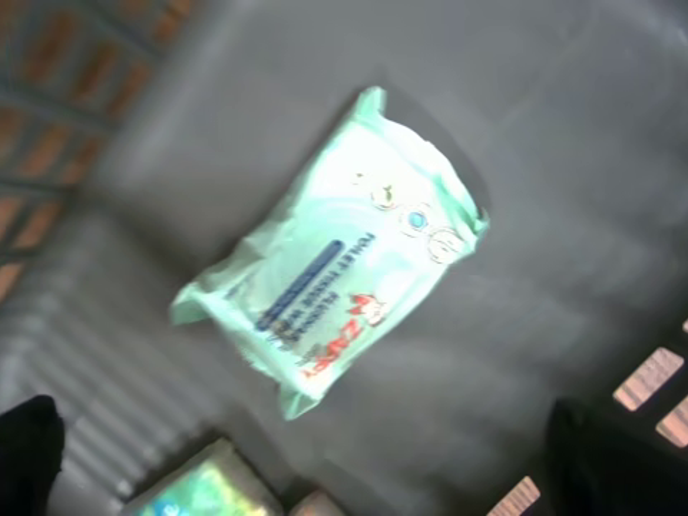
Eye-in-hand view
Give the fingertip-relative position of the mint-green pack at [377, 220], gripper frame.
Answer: 3.7 cm right, then 0.6 cm up, then 10.0 cm forward.
